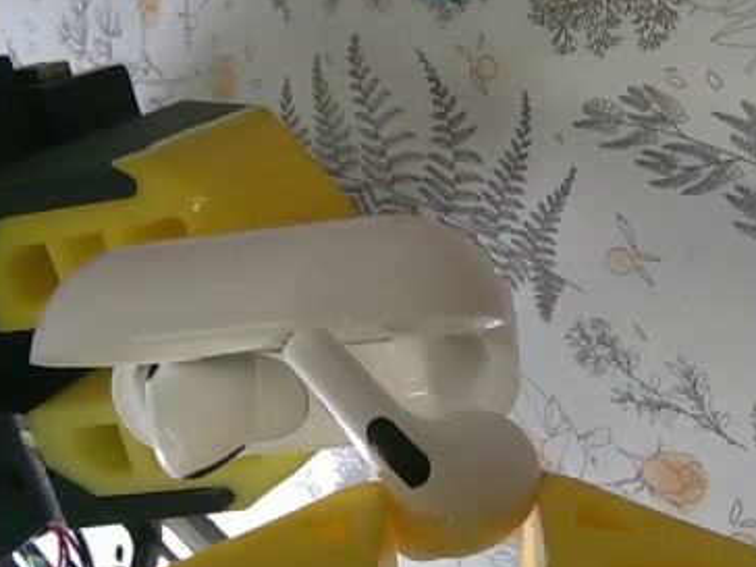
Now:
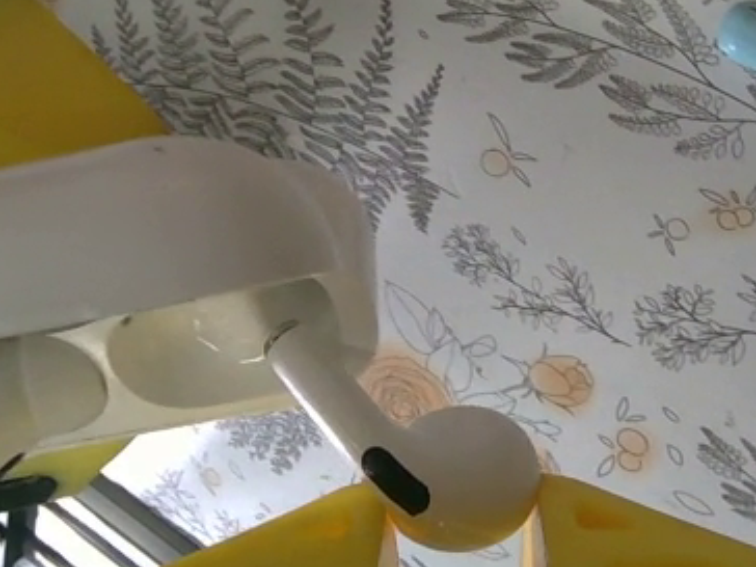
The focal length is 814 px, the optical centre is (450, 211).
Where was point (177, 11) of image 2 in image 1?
[335, 106]
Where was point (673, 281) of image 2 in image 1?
out of view
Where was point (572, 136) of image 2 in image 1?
[696, 240]
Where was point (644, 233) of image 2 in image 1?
out of view
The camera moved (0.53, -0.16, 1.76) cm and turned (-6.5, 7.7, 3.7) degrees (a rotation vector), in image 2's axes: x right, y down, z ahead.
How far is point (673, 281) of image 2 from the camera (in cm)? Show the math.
In image 1: out of view, so can't triangulate
Depth by eye ≈ 21.1 cm
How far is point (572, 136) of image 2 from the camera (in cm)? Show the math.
In image 1: (696, 240)
Lens distortion: small
With the camera's turn undone = (696, 240) rotated by (6.5, -7.7, -3.7) degrees = (580, 136)
Parallax in x = 580 - 572 = 8 px, too small to triangulate
Depth by eye ≈ 21.4 cm
